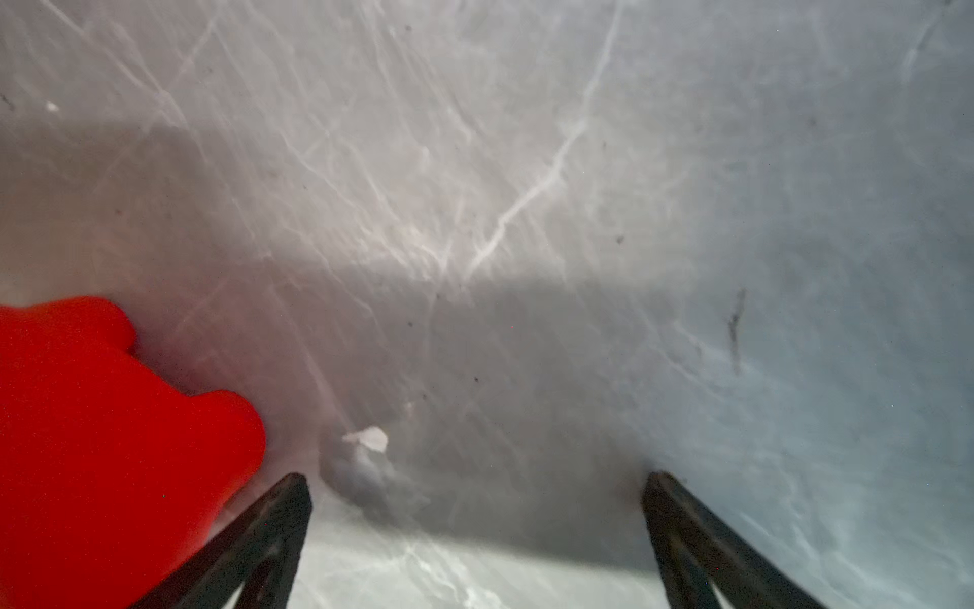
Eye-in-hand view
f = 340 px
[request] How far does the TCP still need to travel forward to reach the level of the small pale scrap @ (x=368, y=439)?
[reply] 12 mm
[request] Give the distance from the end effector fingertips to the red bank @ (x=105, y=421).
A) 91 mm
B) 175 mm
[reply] A
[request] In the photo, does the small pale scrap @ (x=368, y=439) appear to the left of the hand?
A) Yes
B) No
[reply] A
